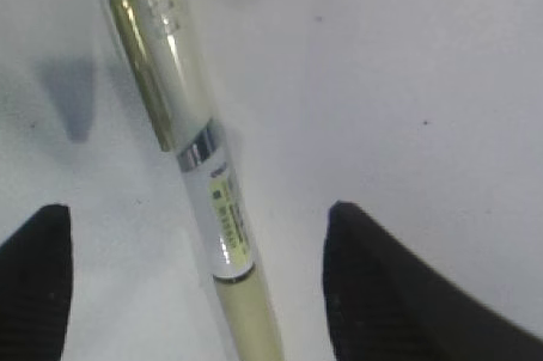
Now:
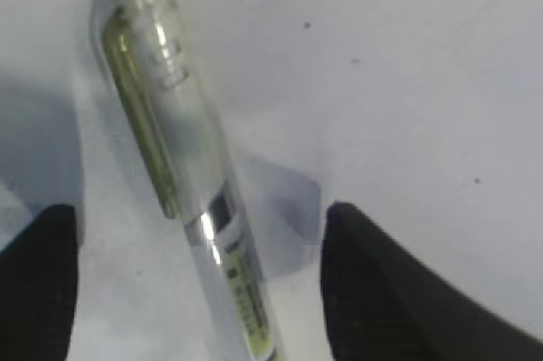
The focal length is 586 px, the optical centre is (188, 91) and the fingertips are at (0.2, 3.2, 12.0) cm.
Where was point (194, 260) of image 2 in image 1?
[186, 187]
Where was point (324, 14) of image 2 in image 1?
out of view
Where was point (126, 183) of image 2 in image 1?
[128, 124]
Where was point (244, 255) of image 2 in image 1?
[227, 180]
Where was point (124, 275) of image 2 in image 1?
[127, 202]
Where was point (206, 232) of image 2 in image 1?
[195, 159]
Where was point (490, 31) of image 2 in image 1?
out of view
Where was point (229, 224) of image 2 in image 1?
[214, 153]
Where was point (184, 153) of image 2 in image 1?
[176, 92]
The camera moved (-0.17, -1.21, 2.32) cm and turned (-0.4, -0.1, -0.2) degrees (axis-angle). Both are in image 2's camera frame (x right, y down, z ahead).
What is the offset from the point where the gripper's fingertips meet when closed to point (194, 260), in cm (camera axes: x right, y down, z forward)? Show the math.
Match in image 1: (186, 187)
Lens distortion: small
Corrected for the turn = (186, 187) rotated by (0.4, 0.1, 0.2) degrees = (187, 183)
Disparity in y = 183 − 260 = -77 px
Pixels from centre = 183 − 91 = 92 px
Depth = (focal length × move down − pixels from centre × move ahead) / disparity = (586 × (-1.21) − 92 × 2.32) / (-77) = (-709.06 − 213.44) / (-77) = -922.5 / (-77) = 12.0 cm
Right of the camera = (x − centre x) × depth / focal length = (194 − 188) × 12.0 / 586 = 0.1 cm
Down from the camera = (y − centre y) × depth / focal length = (260 − 91) × 12.0 / 586 = 3.5 cm
Offset = (right, down, depth) − fingertips = (0.1, 3.5, 12.0) − (0.2, 3.2, 12.0) = (-0.1, 0.3, 0.0) cm
Between the fingers? yes
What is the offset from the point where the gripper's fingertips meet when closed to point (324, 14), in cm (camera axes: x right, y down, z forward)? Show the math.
Match in image 1: out of view, so can't triangulate
Estimated depth ≈ 10.9 cm
Right of the camera = (x − centre x) × depth / focal length = (324 − 188) × 10.9 / 586 = 2.5 cm
Down from the camera = (y − centre y) × depth / focal length = (14 − 91) × 10.9 / 586 = -1.4 cm
Offset = (right, down, depth) − fingertips = (2.5, -1.4, 10.9) − (0.2, 3.2, 12.0) = (2.3, -4.6, -1.1) cm
Between the fingers? no
